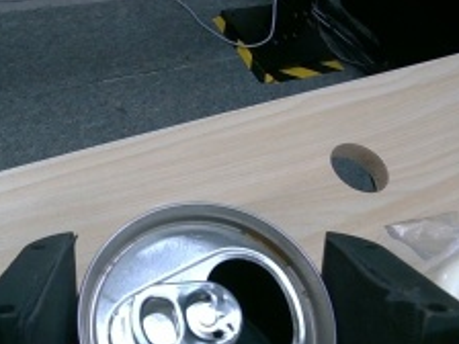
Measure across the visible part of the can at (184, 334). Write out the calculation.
Real size ≈ 5.1 cm
Opposite edges: (78, 334), (335, 334)
Size in the image = 335 − 78 = 257 px
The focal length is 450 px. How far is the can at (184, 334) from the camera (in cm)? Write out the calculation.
Depth = focal length × real size / size in the image = 450 × 5.1 / 257 = 8.9 cm
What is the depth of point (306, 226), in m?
0.313
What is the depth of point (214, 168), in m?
0.323
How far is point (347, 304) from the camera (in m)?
0.091
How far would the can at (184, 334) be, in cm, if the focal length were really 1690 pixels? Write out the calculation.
Depth = focal length × real size / size in the image = 1690 × 5.1 / 257 = 33.5 cm
